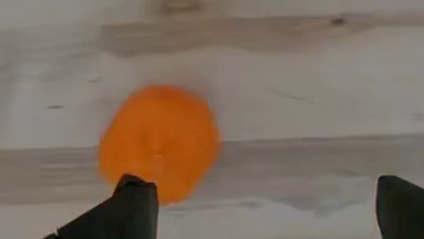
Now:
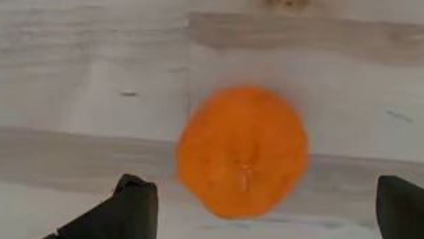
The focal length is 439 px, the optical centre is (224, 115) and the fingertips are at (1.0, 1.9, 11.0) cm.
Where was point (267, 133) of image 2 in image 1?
[179, 127]
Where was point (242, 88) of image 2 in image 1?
[153, 89]
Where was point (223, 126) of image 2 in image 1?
[139, 125]
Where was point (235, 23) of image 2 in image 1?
[139, 32]
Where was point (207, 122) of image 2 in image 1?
[124, 123]
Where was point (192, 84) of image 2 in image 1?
[108, 91]
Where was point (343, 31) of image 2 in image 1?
[236, 29]
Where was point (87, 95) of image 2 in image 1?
[15, 112]
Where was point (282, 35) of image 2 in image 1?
[182, 38]
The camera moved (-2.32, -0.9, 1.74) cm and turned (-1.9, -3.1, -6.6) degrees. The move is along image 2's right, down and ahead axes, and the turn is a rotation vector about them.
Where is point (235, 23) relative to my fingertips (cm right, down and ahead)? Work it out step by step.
Same point in image 1: (139, 32)
Lens distortion: small
With the camera's turn undone = (139, 32) rotated by (1.9, 3.1, 6.6) degrees = (174, 10)
Parallax in x = 174 − 235 = -61 px
Pixels from centre = 174 − 224 = -50 px
Depth = (focal length × move right − pixels from centre × move ahead) / parallax = (439 × (-2.32) − (-50) × 1.74) / (-61) = (-1018.48 − (-87)) / (-61) = -931.48 / (-61) = 15.3 cm
Right of the camera = (x − centre x) × depth / focal length = (235 − 224) × 15.3 / 439 = 0.4 cm
Down from the camera = (y − centre y) × depth / focal length = (23 − 115) × 15.3 / 439 = -3.2 cm
Offset = (right, down, depth) − fingertips = (0.4, -3.2, 15.3) − (1.0, 1.9, 11.0) = (-0.6, -5.1, 4.3) cm
Between the fingers? no
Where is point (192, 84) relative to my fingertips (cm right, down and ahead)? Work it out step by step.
Same point in image 1: (108, 91)
Lens distortion: small
With the camera's turn undone = (108, 91) rotated by (1.9, 3.1, 6.6) degrees = (137, 65)
Parallax in x = 137 − 192 = -55 px
Pixels from centre = 137 − 224 = -87 px
Depth = (focal length × move right − pixels from centre × move ahead) / parallax = (439 × (-2.32) − (-87) × 1.74) / (-55) = (-1018.48 − (-151.38)) / (-55) = -867.1 / (-55) = 15.8 cm
Right of the camera = (x − centre x) × depth / focal length = (192 − 224) × 15.8 / 439 = -1.2 cm
Down from the camera = (y − centre y) × depth / focal length = (84 − 115) × 15.8 / 439 = -1.1 cm
Offset = (right, down, depth) − fingertips = (-1.2, -1.1, 15.8) − (1.0, 1.9, 11.0) = (-2.2, -3.0, 4.8) cm
Between the fingers? no
